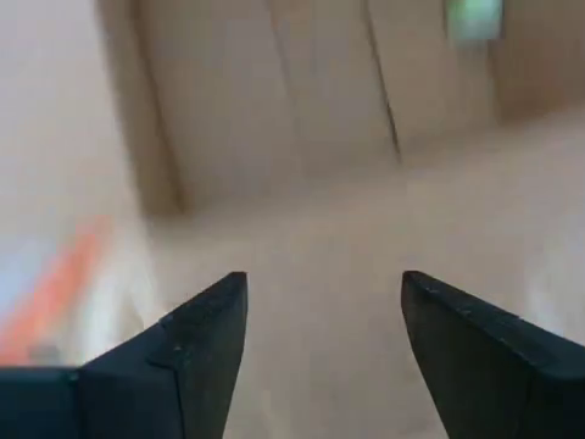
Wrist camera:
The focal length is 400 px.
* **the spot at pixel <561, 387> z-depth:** 5 centimeters
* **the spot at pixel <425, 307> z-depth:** 9 centimeters
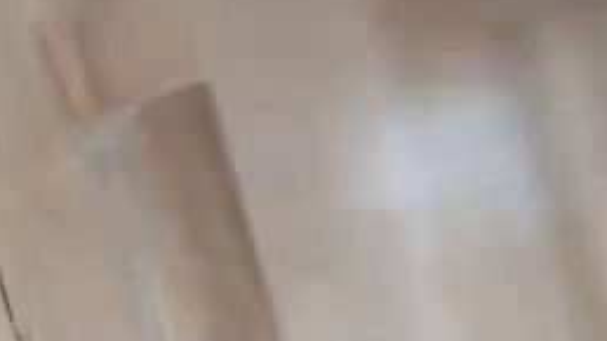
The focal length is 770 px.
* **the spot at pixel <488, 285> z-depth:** 21 centimeters
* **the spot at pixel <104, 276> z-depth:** 22 centimeters
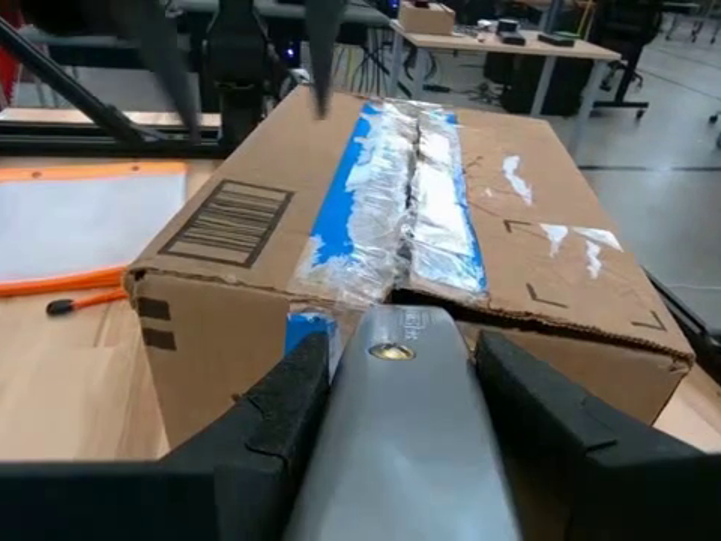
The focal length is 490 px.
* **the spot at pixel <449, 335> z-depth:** 10 centimeters
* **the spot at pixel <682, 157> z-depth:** 282 centimeters
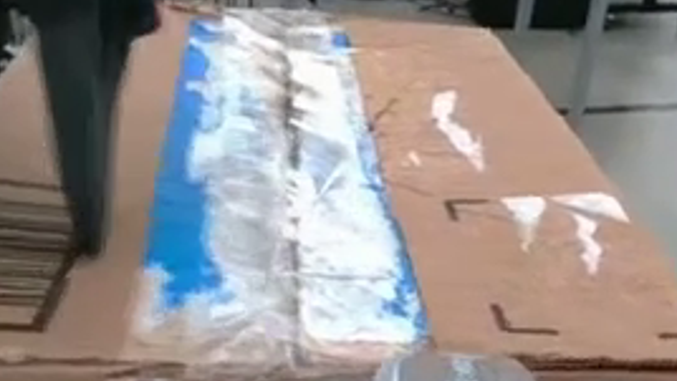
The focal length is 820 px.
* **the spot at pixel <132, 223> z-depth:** 19 centimeters
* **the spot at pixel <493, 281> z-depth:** 18 centimeters
